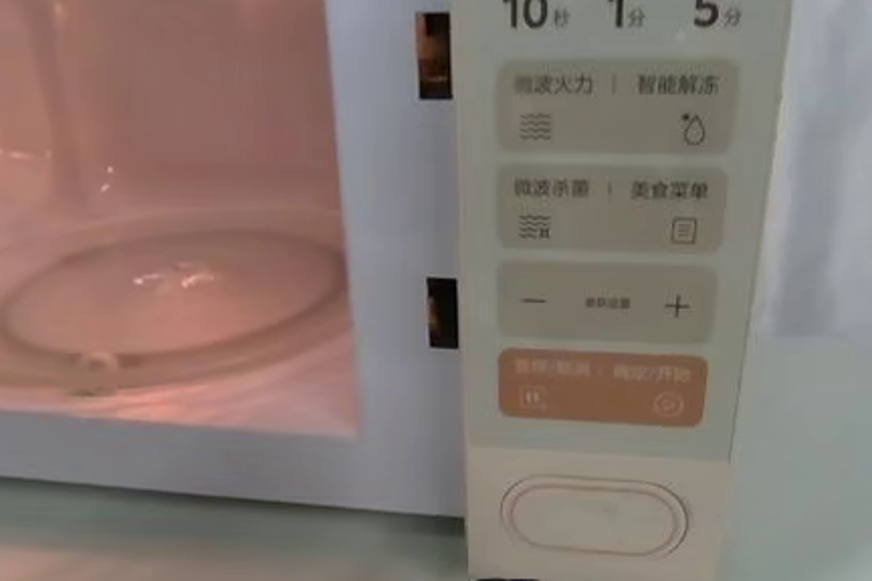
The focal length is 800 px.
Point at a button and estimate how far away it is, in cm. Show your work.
Position in the image: (614, 517)
Edge pixels: (503, 510), (686, 522)
Apparent span = √((686 − 503)² + (522 − 510)²) = 183 px
Physical span ≈ 5.6 cm
Depth = focal length × physical span / apparent span = 800 × 5.6 / 183 = 24.5 cm
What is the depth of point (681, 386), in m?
0.223
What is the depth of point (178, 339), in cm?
34.6
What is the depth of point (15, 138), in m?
0.493
